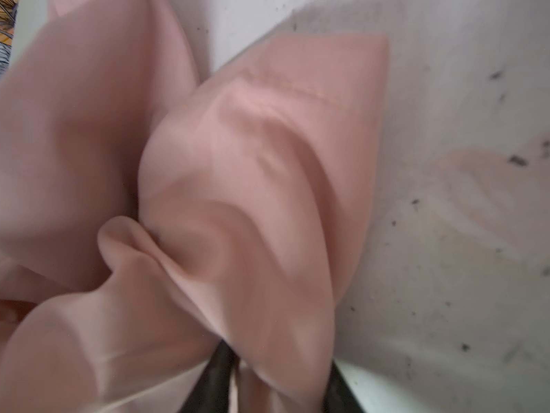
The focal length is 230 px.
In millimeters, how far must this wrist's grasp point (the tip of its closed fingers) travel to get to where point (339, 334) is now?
32

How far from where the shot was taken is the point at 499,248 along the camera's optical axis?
0.066 meters

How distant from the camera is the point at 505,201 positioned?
64mm

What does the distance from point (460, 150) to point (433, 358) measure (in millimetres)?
64

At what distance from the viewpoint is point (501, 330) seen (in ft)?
0.221

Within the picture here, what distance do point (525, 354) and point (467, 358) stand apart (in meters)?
0.014

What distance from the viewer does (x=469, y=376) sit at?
0.240 feet

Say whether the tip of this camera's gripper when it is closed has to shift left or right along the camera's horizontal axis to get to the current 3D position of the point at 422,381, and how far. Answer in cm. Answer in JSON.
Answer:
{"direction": "right", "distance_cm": 5.6}

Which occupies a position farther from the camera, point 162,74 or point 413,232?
point 162,74

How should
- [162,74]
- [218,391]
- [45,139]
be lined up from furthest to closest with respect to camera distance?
1. [162,74]
2. [45,139]
3. [218,391]

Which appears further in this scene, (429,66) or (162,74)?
(162,74)

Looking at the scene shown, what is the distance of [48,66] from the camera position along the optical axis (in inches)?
3.37

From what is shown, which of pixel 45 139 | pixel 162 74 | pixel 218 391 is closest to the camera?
pixel 218 391

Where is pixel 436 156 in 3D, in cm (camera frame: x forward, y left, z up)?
(7.1, -4.9, 1.4)

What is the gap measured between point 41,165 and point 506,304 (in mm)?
161

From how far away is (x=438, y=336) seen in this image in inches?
3.03

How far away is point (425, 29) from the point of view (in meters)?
0.070

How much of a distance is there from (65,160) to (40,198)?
0.65 inches

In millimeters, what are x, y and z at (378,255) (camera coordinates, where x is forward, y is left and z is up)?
(85, -38, -17)

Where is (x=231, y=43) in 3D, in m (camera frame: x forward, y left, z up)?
(0.103, 0.019, 0.065)

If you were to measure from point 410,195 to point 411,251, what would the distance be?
18 millimetres

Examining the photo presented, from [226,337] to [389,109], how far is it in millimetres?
88

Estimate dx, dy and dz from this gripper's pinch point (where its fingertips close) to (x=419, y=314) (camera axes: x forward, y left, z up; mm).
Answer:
(-12, -53, 20)

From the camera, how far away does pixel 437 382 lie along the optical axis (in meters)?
0.078

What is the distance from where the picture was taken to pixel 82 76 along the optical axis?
0.090 metres

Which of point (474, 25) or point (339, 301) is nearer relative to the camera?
point (474, 25)
